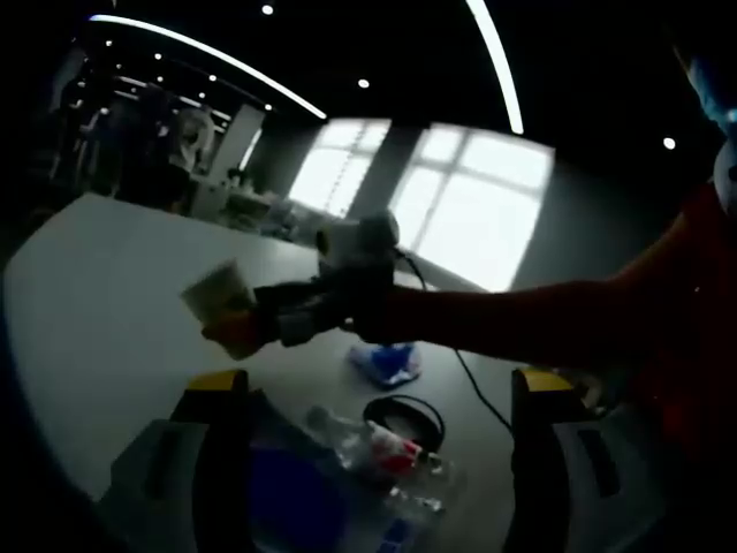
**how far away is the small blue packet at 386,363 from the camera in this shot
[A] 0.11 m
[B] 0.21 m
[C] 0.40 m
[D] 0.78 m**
C

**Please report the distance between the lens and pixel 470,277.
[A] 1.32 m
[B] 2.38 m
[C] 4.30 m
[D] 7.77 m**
B

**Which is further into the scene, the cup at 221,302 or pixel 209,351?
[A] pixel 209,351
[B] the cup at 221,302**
A

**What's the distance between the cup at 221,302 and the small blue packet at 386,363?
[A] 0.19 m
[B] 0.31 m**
B

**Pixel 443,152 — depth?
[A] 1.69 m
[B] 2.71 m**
B

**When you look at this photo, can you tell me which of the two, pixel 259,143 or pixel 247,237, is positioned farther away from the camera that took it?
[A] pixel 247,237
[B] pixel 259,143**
B

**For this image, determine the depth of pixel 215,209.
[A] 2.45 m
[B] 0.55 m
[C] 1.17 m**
A

